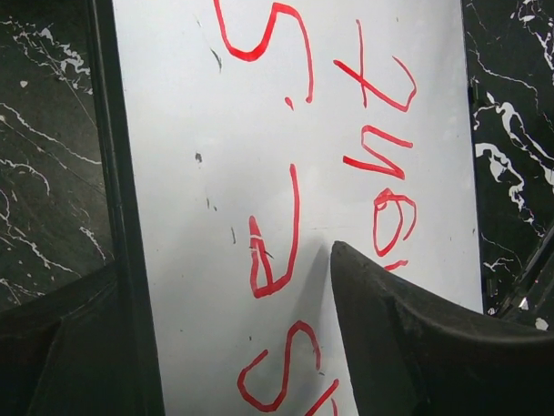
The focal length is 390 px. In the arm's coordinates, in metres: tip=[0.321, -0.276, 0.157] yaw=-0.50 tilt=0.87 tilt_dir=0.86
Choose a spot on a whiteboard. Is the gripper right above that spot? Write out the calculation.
Whiteboard: pixel (293, 78)
Spot straight below the gripper: (246, 248)
Offset right in the picture ≈ 0.018 m
Offset up in the picture ≈ 0.065 m
Picture right, in the arm's axes = (cos(yaw), sin(yaw)) = (cos(-0.50), sin(-0.50)) = (0.878, -0.479)
Picture up, in the arm's axes = (-sin(yaw), cos(yaw)) = (0.479, 0.878)
Move = offset right × picture right + offset up × picture up = 0.018 × (0.878, -0.479) + 0.065 × (0.479, 0.878) = (0.047, 0.048) m
New position = tip + move = (0.321, -0.276) + (0.047, 0.048) = (0.368, -0.228) m
Length of the move = √(0.047² + 0.048²) = 0.067 m
Lined up (within 0.02 m)? 0.067 ≥ 0.02, so no
